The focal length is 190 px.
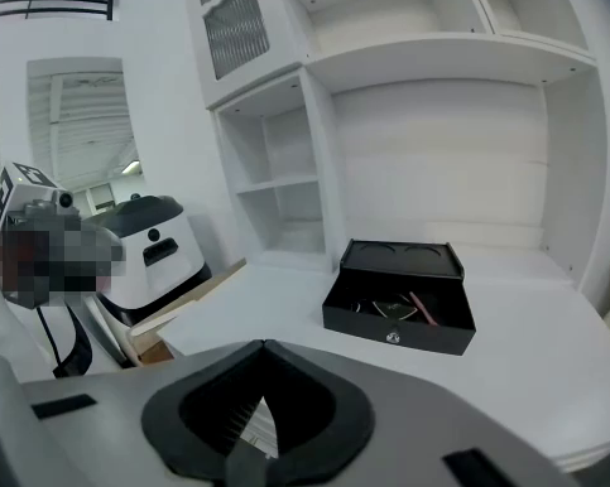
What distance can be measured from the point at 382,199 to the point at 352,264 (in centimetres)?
31.6

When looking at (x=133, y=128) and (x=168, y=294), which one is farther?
(x=133, y=128)

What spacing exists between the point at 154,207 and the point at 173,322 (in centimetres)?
53.8

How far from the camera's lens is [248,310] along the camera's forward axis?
40.3 cm

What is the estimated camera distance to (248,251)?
0.611m

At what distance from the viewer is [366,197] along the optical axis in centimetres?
63.9

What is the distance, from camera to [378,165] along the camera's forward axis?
1.927 ft

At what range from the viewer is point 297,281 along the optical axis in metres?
0.500

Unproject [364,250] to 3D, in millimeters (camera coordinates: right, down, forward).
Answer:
(145, 16, 470)

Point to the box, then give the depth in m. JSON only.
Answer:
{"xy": [400, 298], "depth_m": 0.378}

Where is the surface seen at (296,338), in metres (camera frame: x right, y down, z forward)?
(-0.011, 0.171, 0.321)

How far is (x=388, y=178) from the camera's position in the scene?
590 mm

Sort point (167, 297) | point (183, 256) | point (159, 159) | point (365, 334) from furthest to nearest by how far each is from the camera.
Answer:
point (159, 159) → point (183, 256) → point (167, 297) → point (365, 334)

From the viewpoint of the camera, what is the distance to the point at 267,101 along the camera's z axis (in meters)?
0.466

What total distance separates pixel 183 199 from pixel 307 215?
814 mm

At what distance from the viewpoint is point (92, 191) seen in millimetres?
3463

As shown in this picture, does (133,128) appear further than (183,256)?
Yes

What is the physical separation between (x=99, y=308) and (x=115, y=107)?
2.969 meters
